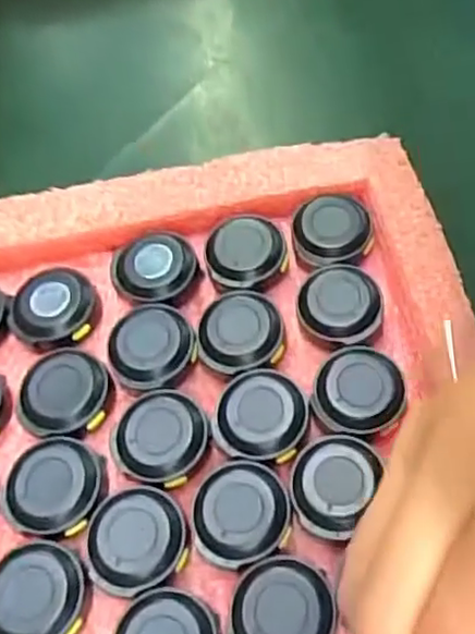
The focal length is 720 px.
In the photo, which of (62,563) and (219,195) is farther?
(219,195)

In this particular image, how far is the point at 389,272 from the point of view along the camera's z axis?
25.1 centimetres

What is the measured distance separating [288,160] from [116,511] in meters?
0.14

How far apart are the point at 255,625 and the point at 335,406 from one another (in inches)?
2.60

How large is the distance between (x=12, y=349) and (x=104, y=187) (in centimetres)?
6.8

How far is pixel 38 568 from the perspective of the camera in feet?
0.70

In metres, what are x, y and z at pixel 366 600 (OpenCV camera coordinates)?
(0.026, 0.056, 0.143)

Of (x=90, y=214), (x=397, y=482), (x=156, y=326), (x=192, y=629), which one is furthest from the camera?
(x=90, y=214)

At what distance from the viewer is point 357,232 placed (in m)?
0.25

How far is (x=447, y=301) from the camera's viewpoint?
0.23 m

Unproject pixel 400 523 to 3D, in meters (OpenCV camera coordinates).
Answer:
(0.033, 0.042, 0.147)

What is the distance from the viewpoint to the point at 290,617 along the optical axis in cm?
19.8

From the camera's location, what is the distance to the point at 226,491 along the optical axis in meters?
0.22

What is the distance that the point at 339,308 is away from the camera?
0.782 feet

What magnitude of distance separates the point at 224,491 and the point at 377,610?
0.271 ft

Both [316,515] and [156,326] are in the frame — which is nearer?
[316,515]

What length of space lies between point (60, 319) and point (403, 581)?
0.15m

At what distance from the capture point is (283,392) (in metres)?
0.23

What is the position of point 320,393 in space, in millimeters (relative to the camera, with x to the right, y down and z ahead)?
(27, 24, 227)

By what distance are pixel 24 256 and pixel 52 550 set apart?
0.11 m

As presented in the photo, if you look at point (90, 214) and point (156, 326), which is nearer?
point (156, 326)

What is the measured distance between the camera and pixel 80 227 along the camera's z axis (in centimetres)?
26.7

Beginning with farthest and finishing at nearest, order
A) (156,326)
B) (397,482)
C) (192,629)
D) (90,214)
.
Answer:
(90,214), (156,326), (192,629), (397,482)
